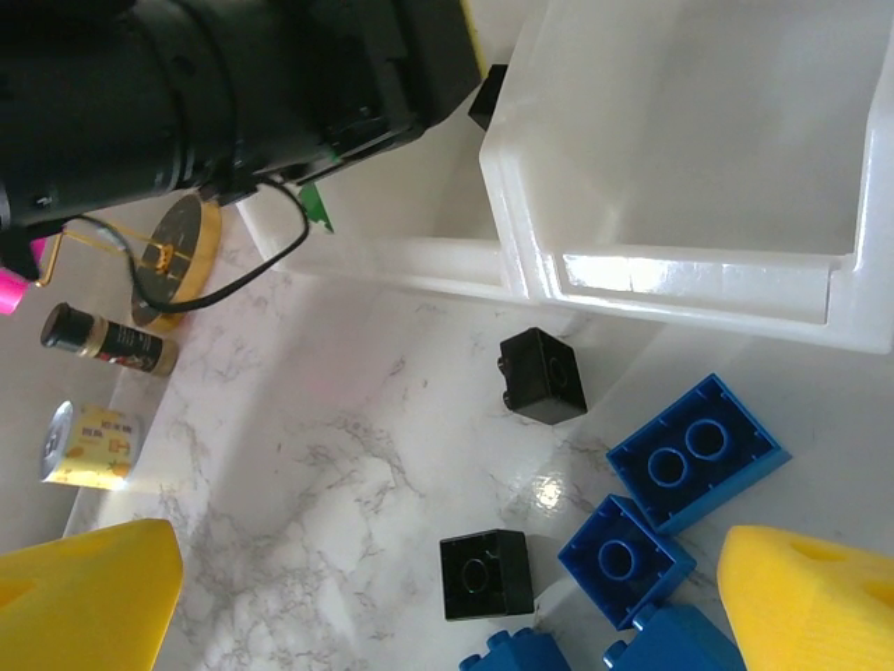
- So if the blue lego at column 703, row 450 were to go to where the small bottle at column 76, row 332 is, what's that move in the camera's left/right, up/down and forward/back? Give it in cm.
- 40.8 centimeters left, 4.4 centimeters up and 28.8 centimeters forward
- Does the small bottle at column 76, row 332 stay within the width that fits between gripper fingers opened to 8.4 centimeters?
- yes
- Find the blue brick at column 528, row 650 in the image. Is the small bottle at column 76, row 332 to the right or left of it?
- left
- which way does the small bottle at column 76, row 332 move in the image to get to the blue brick at column 528, row 650, up or down?
- down
